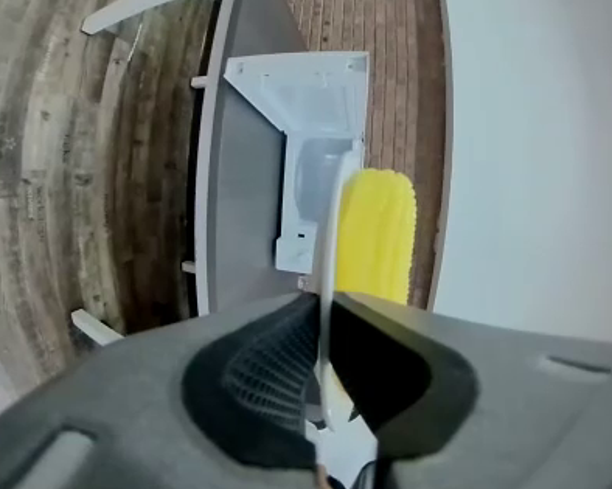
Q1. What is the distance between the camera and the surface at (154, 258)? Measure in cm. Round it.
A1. About 119 cm from the camera.

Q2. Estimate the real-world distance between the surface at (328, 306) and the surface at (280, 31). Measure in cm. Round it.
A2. About 72 cm, straight-line.

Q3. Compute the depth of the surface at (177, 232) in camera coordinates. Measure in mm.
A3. Roughly 1325 mm.

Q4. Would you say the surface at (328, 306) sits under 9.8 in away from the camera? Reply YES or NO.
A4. YES.

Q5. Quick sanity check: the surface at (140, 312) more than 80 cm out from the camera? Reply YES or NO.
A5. YES.

